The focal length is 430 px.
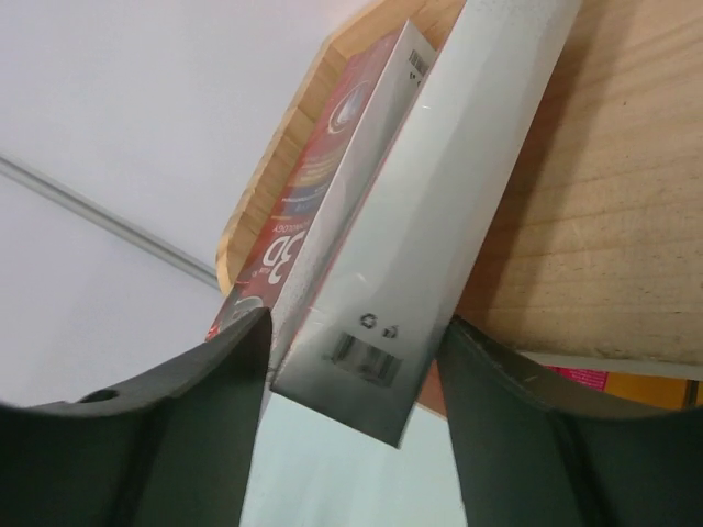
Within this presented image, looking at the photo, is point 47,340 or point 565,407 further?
point 47,340

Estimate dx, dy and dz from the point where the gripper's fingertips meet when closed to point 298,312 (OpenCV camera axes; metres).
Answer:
(-0.021, 0.001, 0.017)

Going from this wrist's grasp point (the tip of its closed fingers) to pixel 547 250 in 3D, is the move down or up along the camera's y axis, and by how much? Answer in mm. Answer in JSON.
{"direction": "up", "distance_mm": 22}

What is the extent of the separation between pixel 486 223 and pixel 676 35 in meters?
0.105

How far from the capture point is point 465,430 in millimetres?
113

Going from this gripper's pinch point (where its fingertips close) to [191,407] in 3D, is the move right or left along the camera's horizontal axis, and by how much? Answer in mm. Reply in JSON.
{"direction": "left", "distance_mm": 30}

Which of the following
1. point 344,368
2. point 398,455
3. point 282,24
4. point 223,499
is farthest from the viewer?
point 398,455

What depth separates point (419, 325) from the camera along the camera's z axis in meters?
0.128

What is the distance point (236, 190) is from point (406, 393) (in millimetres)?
483

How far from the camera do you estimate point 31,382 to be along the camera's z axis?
0.724m

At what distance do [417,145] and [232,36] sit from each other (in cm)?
25.8

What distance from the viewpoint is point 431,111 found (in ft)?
0.447

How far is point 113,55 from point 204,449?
422 mm

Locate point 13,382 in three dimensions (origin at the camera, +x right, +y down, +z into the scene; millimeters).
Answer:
(-572, 194, 708)

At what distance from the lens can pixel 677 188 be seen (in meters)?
0.128

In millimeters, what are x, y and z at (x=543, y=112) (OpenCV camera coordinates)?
(80, -66, 183)

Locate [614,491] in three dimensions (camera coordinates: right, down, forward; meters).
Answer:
(0.032, 0.028, 0.053)

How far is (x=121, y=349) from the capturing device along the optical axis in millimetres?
819

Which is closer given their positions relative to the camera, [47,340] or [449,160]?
[449,160]

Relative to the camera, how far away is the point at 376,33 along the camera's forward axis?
0.866ft

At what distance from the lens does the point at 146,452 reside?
6.3cm

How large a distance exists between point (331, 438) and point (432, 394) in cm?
51.0

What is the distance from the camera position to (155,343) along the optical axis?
86.1 cm

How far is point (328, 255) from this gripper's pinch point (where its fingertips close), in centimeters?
3.3

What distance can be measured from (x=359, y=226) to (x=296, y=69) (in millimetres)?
251

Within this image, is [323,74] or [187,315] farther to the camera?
[187,315]

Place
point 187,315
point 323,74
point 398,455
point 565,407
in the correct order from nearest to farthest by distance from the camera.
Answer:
point 565,407 → point 323,74 → point 398,455 → point 187,315
